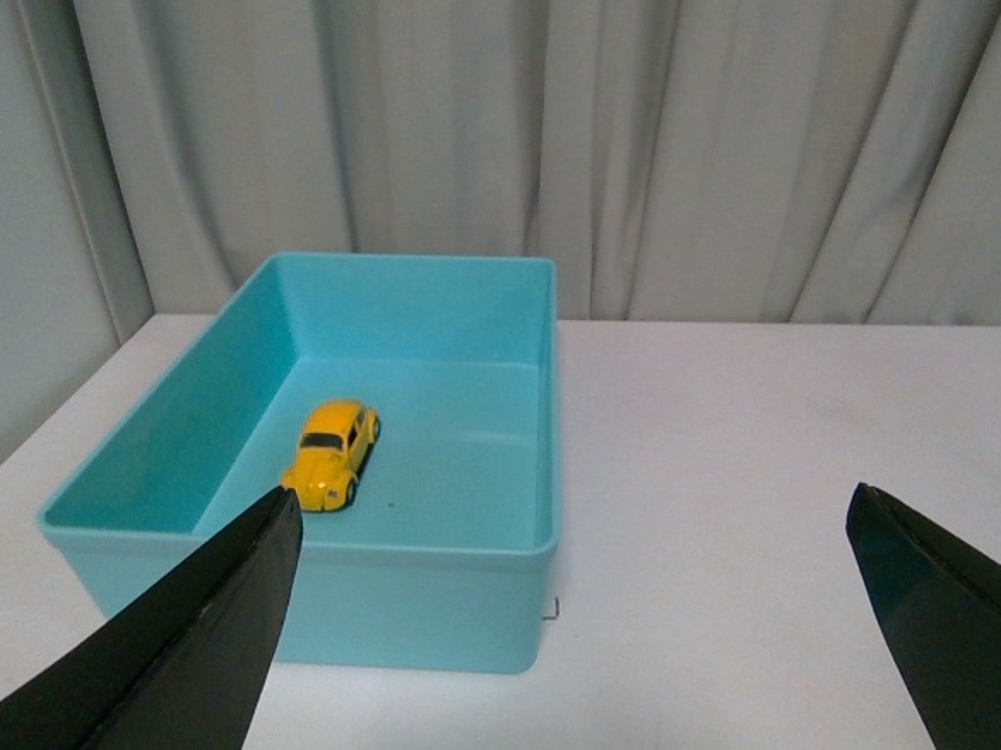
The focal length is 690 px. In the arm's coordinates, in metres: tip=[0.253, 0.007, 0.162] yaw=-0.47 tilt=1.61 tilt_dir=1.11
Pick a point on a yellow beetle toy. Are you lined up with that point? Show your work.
Yellow beetle toy: pixel (334, 454)
Going straight down, the gripper lands: below the picture
Error right in the picture ≈ -0.112 m
Error up in the picture ≈ 0.274 m
Picture right, in the arm's axes = (cos(yaw), sin(yaw)) = (cos(-0.47), sin(-0.47)) = (0.892, -0.453)
Picture up, in the arm's axes = (-sin(yaw), cos(yaw)) = (0.453, 0.892)
Move = error right × picture right + error up × picture up = -0.112 × (0.892, -0.453) + 0.274 × (0.453, 0.892) = (0.024, 0.295) m
New position = tip + move = (0.253, 0.007) + (0.024, 0.295) = (0.277, 0.302) m
Distance to move = √(0.024² + 0.295²) = 0.296 m
Lined up (within 0.02 m)? 0.296 ≥ 0.02, so no
